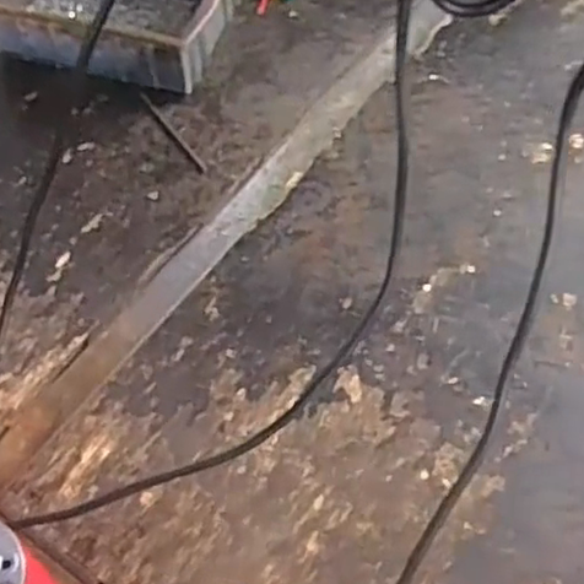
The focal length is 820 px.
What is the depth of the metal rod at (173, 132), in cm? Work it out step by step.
Endpoints: (139, 94), (206, 174)
Real span ≈ 10.3 cm
Apparent span = √((206 - 139)² + (174 - 94)²) = 104 px
Depth = focal length × real span / apparent span = 820 × 10.3 / 104 = 81.2 cm
